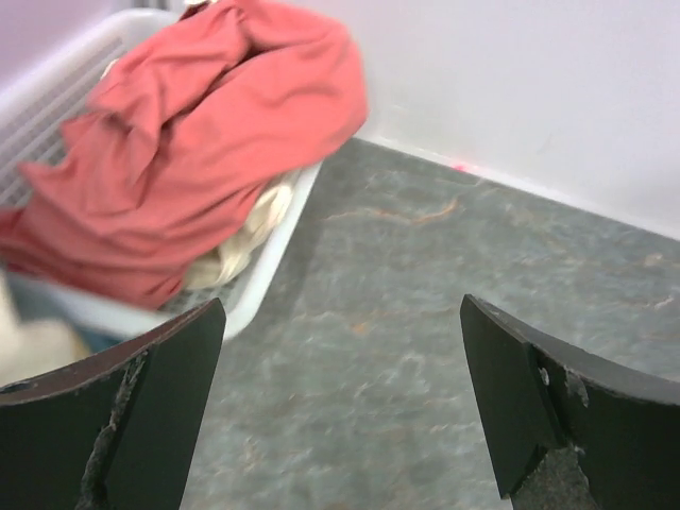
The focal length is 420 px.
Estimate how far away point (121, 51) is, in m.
0.439
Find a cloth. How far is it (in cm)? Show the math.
Pixel: (244, 92)
Endpoints: (109, 71), (243, 221)
Size in pixels = √((243 − 109)² + (221 − 71)²) = 201 px
True size ≈ 15.4 cm
Distance = focal length × true size ÷ size in pixels = 420 × 15.4 ÷ 201 = 32.2 cm
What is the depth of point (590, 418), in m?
0.071
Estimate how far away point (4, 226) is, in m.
0.329
